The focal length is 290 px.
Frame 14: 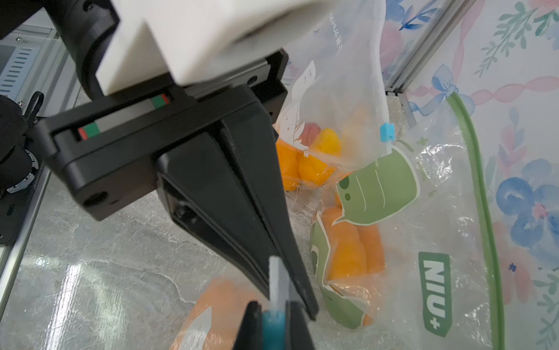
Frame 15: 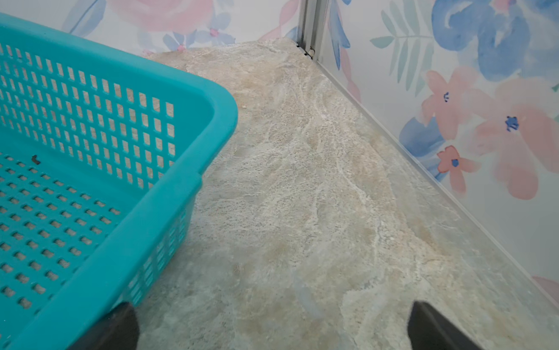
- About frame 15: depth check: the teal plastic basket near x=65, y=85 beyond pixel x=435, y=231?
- Nope.
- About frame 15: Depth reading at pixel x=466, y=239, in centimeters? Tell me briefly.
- Measured from the camera, pixel x=466, y=239 is 23.9 cm away.
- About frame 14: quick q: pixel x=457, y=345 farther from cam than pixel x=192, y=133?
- Yep.
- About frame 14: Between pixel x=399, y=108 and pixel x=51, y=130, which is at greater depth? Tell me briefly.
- From the camera's viewpoint, the farther of pixel x=399, y=108 and pixel x=51, y=130 is pixel x=399, y=108.
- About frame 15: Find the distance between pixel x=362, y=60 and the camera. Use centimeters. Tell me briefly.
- The estimated depth of pixel x=362, y=60 from the camera is 39.4 cm.
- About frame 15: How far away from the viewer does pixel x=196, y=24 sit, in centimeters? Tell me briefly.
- Pixel x=196, y=24 has a depth from the camera of 42.5 cm.
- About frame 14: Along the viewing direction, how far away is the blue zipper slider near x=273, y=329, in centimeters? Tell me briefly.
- The camera sees the blue zipper slider near x=273, y=329 at a depth of 9.0 cm.
